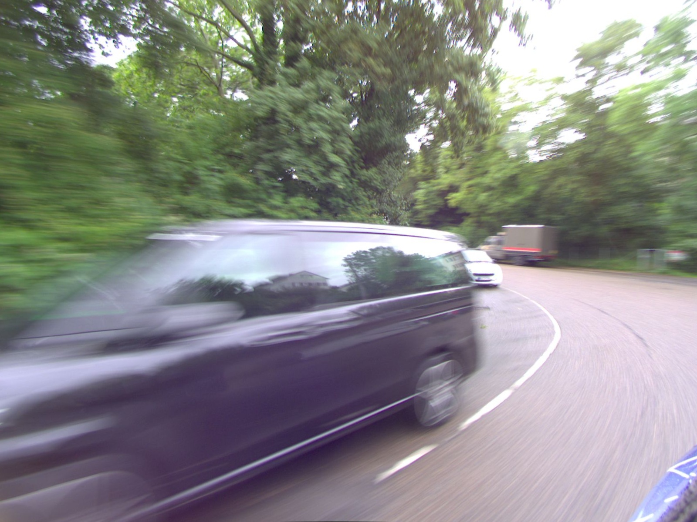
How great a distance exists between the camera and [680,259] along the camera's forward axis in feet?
93.1

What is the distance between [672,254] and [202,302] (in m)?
33.9

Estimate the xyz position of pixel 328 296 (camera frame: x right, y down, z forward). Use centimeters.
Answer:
(-19, 32, 400)

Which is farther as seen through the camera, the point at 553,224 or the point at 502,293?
the point at 553,224

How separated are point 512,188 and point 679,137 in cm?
1314

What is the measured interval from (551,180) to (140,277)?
1486 inches

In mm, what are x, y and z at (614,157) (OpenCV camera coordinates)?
(20275, -7630, 33626)

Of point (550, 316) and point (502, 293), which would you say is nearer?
point (550, 316)

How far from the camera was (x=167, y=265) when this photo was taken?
2371mm

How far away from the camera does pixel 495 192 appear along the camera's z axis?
36858mm

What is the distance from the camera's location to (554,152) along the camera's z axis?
108 ft

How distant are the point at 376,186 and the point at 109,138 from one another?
28.9 ft

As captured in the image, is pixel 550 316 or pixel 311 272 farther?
pixel 550 316

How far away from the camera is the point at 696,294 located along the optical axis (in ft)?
52.5

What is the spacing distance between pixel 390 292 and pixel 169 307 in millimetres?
2115

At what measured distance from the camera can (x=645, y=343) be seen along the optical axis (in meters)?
7.72

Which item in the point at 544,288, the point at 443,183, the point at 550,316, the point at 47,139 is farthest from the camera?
the point at 443,183

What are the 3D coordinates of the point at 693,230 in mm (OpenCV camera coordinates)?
(23044, -1965, 29569)

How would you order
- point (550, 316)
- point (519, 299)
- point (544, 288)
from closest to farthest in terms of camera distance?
point (550, 316) → point (519, 299) → point (544, 288)

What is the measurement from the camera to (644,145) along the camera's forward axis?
23068 millimetres

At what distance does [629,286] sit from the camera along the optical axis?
58.5 ft

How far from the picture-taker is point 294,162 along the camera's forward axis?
11186mm

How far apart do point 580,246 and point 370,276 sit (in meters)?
37.0
